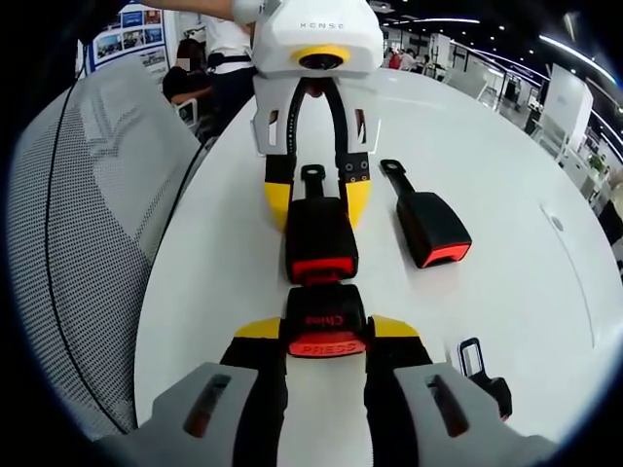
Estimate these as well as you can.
**Is it pixel column 181, row 305 or pixel column 235, row 207 that's farther from the camera?**
pixel column 235, row 207

**How long would a straight line from pixel column 235, row 207 to pixel column 390, row 325 be? Give it in inches. Leave out the unit.**
7.5

**Please report the distance between the lens and pixel column 377, row 128. Give it in inches. Leave out the unit.**
5.9

**Depth to pixel column 224, row 192, please. Give it in inches. Leave out the unit.**
9.1

**Determine whether pixel column 390, row 325 is positioned at a distance of less than 3 inches from the camera. Answer yes or no.**
No.

**Give me the depth of pixel column 269, row 306. Give it in inches. Leave out the unit.**
5.7

**Judge whether pixel column 183, row 315 lies more than 8 inches away from the camera. Answer yes or no.**
No.

